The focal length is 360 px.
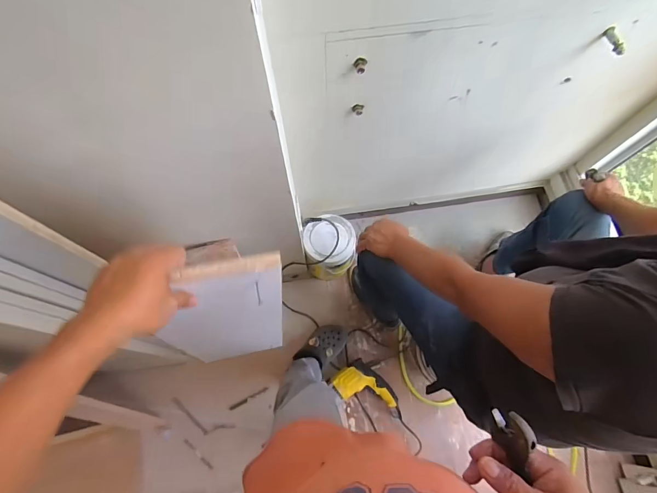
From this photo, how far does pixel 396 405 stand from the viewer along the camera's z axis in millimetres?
1150

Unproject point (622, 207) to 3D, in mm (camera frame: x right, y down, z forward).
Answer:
(655, -87, 796)

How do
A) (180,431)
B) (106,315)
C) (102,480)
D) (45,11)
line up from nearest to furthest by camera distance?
(106,315)
(45,11)
(102,480)
(180,431)

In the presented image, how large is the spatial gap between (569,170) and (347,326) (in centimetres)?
96.4

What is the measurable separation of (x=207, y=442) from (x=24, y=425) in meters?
1.07

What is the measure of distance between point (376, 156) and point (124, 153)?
2.175 feet

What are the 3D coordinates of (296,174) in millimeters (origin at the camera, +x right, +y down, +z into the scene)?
(-98, -220, 1092)

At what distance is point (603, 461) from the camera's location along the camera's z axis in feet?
3.80

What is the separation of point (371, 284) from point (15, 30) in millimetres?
867

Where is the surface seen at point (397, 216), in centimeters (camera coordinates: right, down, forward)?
(28.0, -12.2, 146.0)

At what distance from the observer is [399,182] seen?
45.34 inches

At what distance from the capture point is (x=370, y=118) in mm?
882

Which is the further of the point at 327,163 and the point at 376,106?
the point at 327,163

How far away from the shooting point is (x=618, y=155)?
1.13 meters

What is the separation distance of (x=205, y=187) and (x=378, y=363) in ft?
2.68

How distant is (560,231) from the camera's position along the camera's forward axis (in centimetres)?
92.5

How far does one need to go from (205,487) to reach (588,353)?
4.046 ft

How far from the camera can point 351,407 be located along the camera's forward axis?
1.21 metres

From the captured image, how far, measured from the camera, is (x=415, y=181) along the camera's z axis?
1152 millimetres

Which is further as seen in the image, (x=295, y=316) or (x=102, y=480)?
(x=295, y=316)

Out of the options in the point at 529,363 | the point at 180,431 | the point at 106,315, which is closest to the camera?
the point at 106,315

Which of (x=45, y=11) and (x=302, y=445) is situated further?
(x=45, y=11)

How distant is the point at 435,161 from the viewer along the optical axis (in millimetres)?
1080
